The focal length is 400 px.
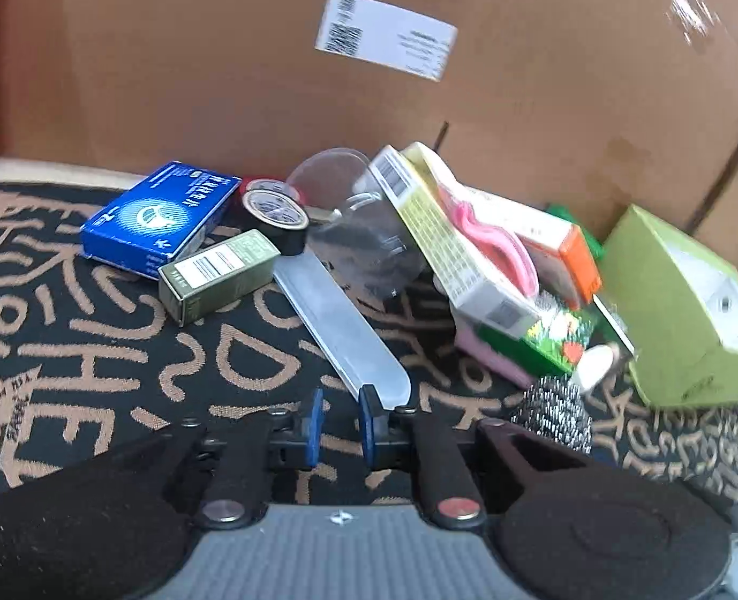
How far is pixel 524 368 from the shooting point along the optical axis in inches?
8.34

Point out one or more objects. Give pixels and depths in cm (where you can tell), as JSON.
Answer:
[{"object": "clear flat plastic case", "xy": [341, 321]}, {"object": "clear cup", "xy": [346, 203]}, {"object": "blue box", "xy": [159, 216], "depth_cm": 18.8}, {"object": "olive box", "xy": [218, 275], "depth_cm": 17.1}]

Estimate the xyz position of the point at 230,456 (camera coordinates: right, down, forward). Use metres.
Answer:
(-0.029, 0.033, 0.077)

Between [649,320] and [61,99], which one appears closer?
[61,99]

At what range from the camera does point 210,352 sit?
16.6 centimetres

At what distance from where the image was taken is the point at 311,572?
0.153 ft

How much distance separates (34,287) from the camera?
14.7 centimetres

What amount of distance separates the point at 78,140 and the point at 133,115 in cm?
5.1

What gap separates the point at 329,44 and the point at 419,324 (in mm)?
176

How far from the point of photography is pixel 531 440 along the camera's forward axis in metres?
0.087

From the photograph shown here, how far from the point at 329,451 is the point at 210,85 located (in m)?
0.221

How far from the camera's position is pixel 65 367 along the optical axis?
131 mm

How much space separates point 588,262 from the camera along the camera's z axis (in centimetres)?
21.6

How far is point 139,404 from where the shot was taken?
0.448 ft

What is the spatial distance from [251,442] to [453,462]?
45 mm

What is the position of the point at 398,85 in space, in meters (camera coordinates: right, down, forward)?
(0.020, -0.136, 0.229)

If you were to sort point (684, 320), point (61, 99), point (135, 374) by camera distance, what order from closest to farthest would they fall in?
point (135, 374), point (61, 99), point (684, 320)

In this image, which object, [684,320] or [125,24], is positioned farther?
[684,320]
